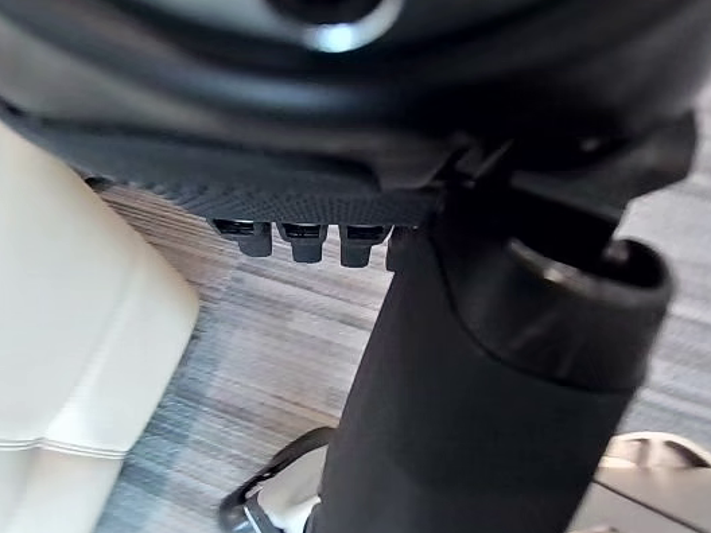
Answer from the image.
Range to the spot at (144, 415)? Round it. Close to 58 cm.
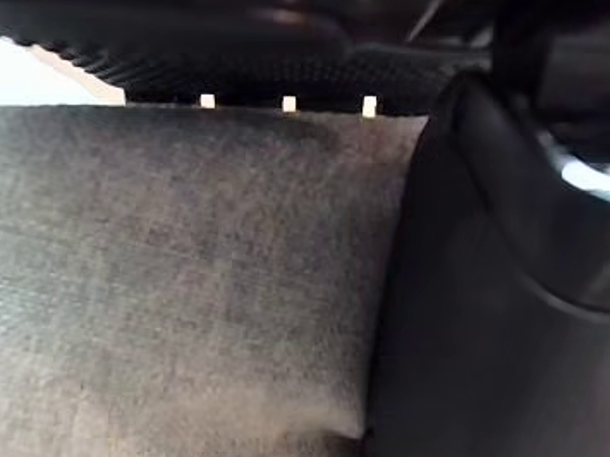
Range to the spot at (277, 239)? Round it. Close to 7 cm.
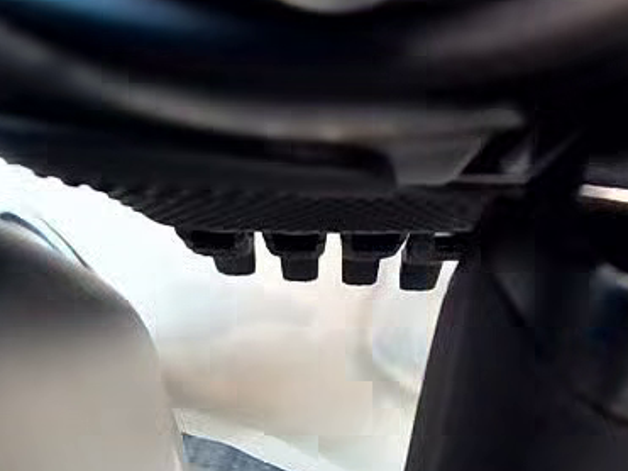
Range to the spot at (603, 275)? Round it. Close to 4 cm.
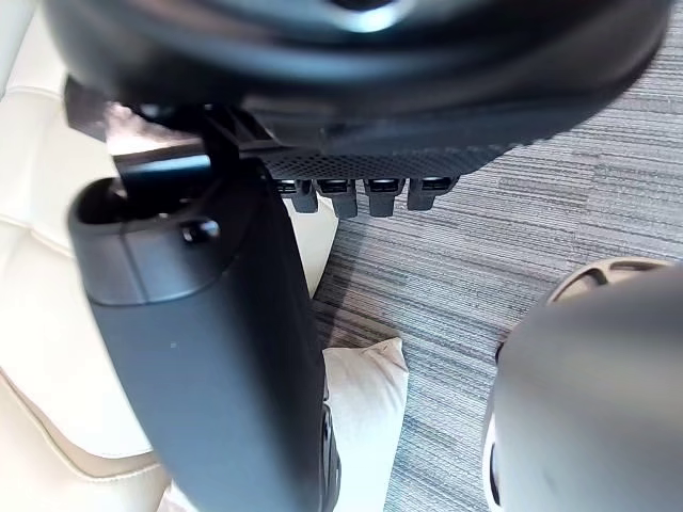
Range to the spot at (199, 224)? Round it. Close to 4 cm.
